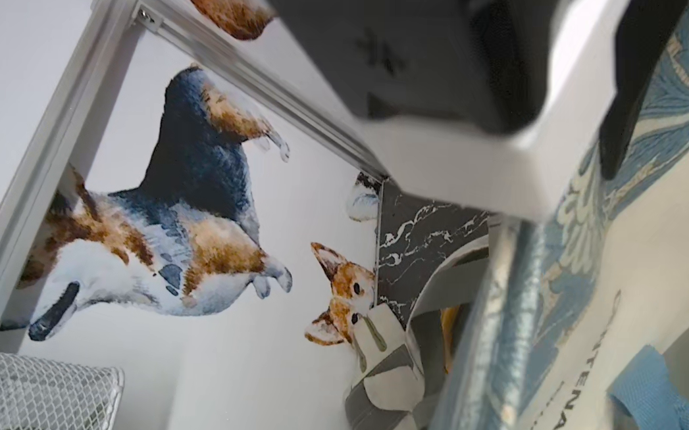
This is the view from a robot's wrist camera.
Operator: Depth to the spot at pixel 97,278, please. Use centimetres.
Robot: 49.5 cm.
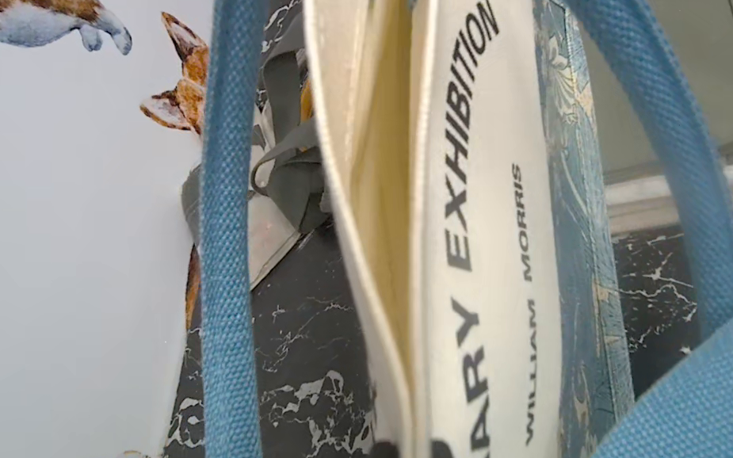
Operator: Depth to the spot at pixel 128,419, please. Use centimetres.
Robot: 54.9 cm.
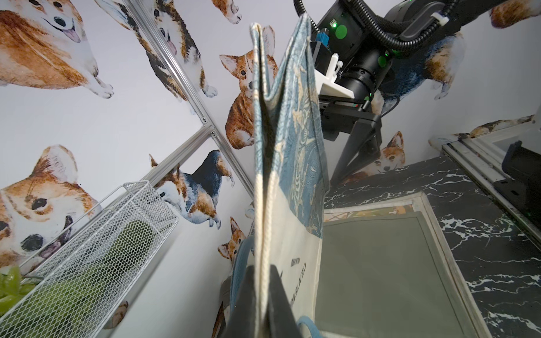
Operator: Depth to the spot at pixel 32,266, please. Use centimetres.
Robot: 31.0 cm.
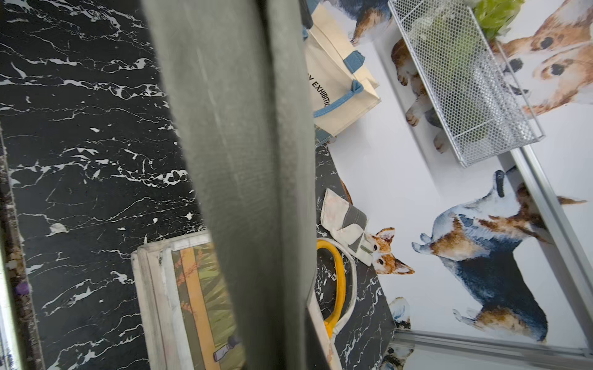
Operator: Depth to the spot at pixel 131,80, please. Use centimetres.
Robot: 36.9 cm.
